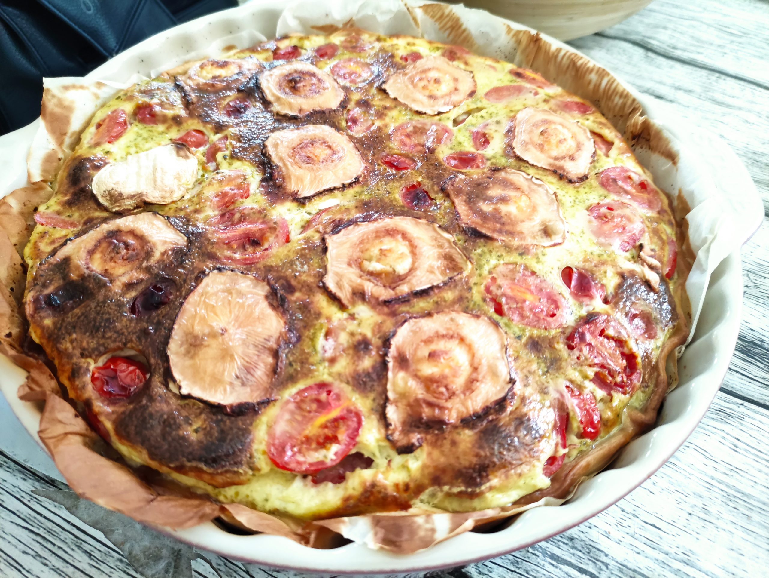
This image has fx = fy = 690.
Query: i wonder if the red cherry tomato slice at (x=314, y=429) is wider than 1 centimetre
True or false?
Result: True
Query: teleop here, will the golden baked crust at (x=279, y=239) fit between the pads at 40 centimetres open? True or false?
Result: True
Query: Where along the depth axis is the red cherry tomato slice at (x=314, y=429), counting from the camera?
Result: 23.0 centimetres
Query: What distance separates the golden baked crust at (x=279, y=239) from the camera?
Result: 26.8 centimetres
